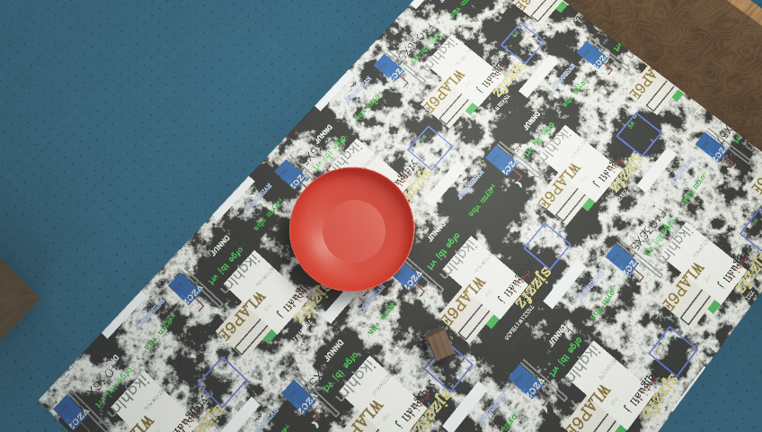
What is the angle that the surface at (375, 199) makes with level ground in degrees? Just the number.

26

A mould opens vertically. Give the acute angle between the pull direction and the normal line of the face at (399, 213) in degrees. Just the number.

39

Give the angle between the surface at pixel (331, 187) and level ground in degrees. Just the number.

38

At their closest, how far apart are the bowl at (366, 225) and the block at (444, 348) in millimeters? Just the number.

101

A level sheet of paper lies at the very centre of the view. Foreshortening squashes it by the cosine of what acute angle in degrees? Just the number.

8

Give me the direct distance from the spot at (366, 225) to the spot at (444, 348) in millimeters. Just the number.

221

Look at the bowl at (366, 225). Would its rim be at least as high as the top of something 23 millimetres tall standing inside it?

Yes

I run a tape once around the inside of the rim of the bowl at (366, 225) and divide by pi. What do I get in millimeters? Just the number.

185

